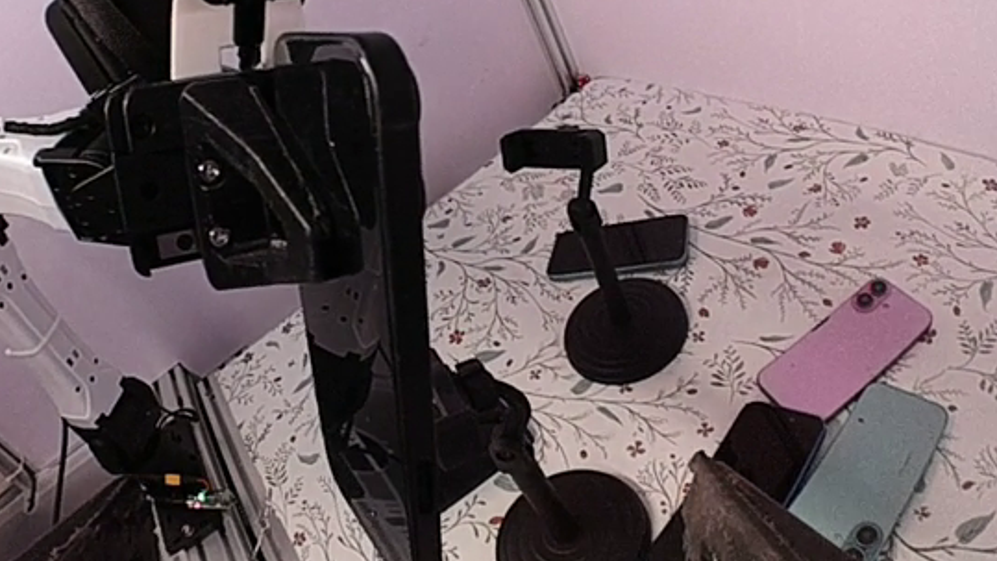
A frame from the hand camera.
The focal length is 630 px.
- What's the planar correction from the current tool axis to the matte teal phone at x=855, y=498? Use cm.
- Shift 28.0 centimetres to the right and 21.5 centimetres down.
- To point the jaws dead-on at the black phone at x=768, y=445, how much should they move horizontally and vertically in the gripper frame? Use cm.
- The alignment correction needed for the black phone at x=768, y=445 in the gripper's frame is 24.5 centimetres to the right and 22.5 centimetres down.
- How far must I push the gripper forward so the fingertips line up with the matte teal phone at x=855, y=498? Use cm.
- Estimated 12.2 centimetres.
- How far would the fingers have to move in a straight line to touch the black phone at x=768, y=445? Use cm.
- That's about 38.3 centimetres.
